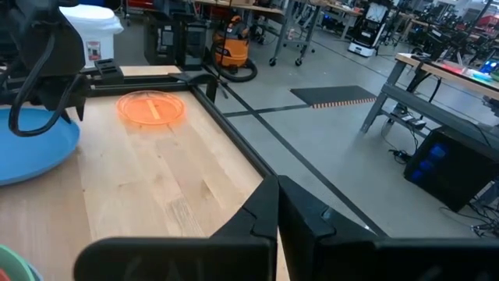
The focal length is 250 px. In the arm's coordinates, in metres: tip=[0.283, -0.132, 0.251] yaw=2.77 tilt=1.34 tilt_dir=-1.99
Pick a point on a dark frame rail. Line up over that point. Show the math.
Dark frame rail: at (233, 140)
Where the gripper would land: below the picture
Offset right in the picture ≈ 0.001 m
Offset up in the picture ≈ 0.376 m
Picture right, in the arm's axes = (cos(yaw), sin(yaw)) = (cos(2.77), sin(2.77)) = (-0.932, 0.363)
Picture up, in the arm's axes = (-sin(yaw), cos(yaw)) = (-0.363, -0.932)
Move = offset right × picture right + offset up × picture up = 0.001 × (-0.932, 0.363) + 0.376 × (-0.363, -0.932) = (-0.137, -0.350) m
New position = tip + move = (0.283, -0.132) + (-0.137, -0.350) = (0.146, -0.482) m
Distance to move = √((-0.137)² + (-0.350)²) = 0.376 m
Lined up before moving (within 0.02 m)? 0.376 ≥ 0.02, so no
